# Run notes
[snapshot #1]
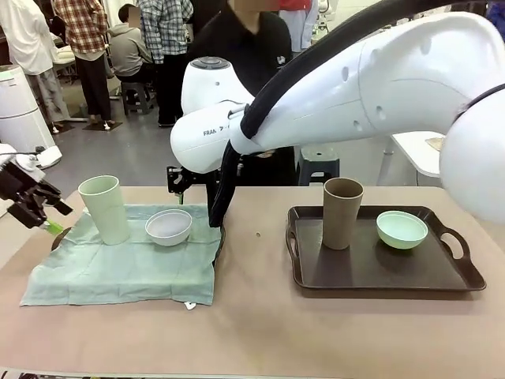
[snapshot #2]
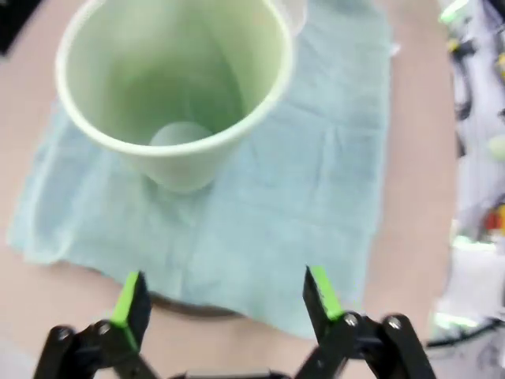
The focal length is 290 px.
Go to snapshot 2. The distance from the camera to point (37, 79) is 23.2 cm.
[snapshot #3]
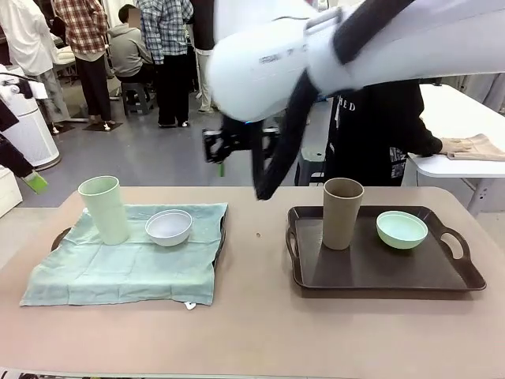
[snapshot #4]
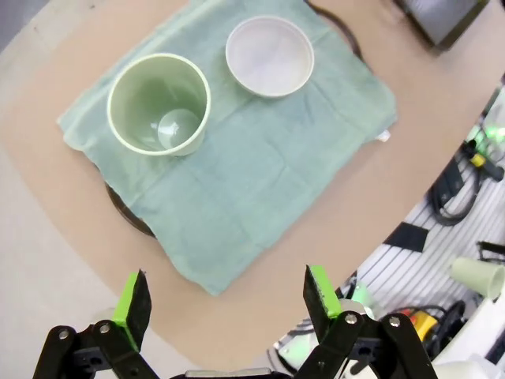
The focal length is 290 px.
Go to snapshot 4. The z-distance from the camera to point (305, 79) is 33.8 cm.
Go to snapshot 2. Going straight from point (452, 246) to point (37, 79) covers 69.7 cm.
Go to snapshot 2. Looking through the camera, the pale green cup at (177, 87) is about 18.9 cm away.
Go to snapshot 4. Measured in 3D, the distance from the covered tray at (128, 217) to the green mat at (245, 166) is 17.0 cm.
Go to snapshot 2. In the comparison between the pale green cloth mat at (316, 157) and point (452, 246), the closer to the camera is the pale green cloth mat at (316, 157).
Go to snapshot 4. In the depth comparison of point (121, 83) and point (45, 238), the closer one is point (121, 83).
